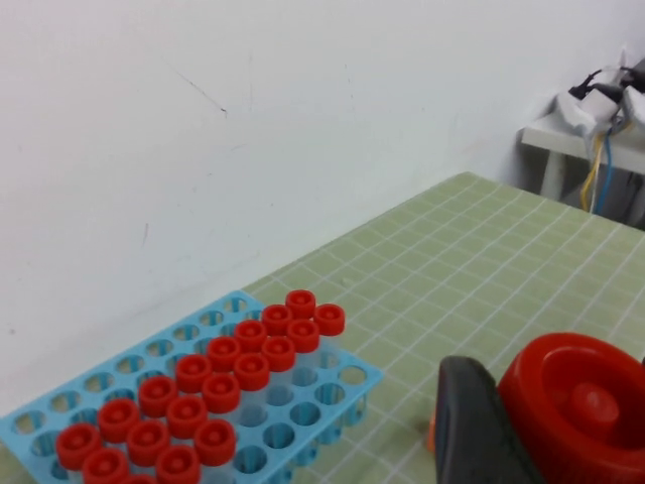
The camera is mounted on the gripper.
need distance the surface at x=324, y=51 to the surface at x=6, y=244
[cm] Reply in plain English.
From the surface at x=324, y=51 to the surface at x=6, y=244 it is 38.9 centimeters.
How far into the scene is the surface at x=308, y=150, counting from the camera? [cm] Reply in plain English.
Measured from the camera, the surface at x=308, y=150 is 74.0 centimeters away.
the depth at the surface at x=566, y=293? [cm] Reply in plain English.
The range from the camera to the surface at x=566, y=293 is 76.0 centimeters.
